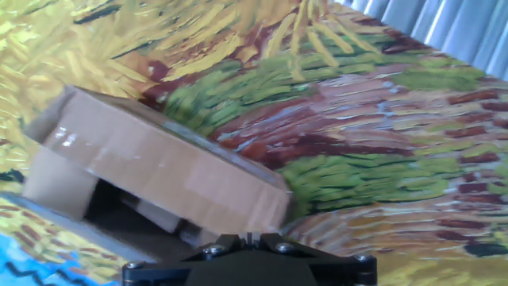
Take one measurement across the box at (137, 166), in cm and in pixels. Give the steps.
Physical size ≈ 19.3 cm
Edges: (41, 144), (288, 202)
Apparent size = √((288 − 41)² + (202 − 144)²) = 254 px
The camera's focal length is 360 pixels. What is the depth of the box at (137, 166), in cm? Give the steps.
Distance from the camera = focal length × physical size ÷ apparent size = 360 × 19.3 ÷ 254 = 27.4 cm
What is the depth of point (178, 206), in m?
0.267
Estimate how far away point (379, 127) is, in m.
0.429
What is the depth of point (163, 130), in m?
0.302
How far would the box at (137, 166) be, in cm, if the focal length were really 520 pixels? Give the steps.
Distance from the camera = focal length × physical size ÷ apparent size = 520 × 19.3 ÷ 254 = 39.5 cm
